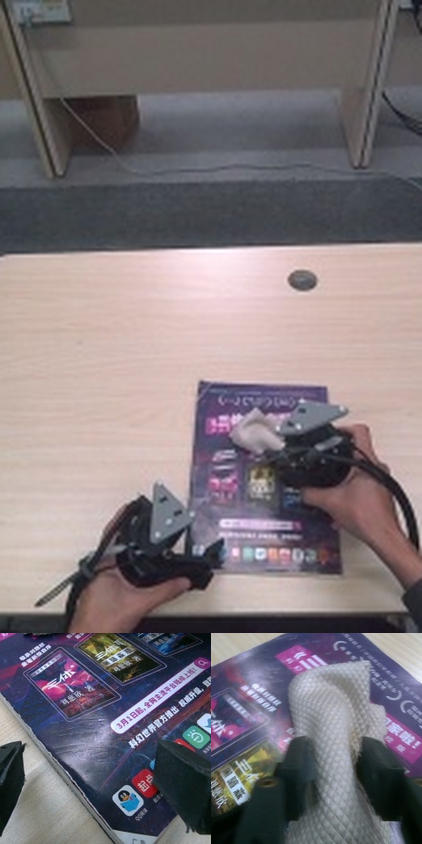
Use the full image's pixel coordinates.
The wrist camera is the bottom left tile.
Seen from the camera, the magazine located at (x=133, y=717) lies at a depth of 126 mm.
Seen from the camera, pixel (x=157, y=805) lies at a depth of 101 mm.
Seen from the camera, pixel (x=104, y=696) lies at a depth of 132 mm.
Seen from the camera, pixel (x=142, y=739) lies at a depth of 119 mm.
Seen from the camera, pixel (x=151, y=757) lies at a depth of 114 mm.
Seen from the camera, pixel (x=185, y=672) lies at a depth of 151 mm.
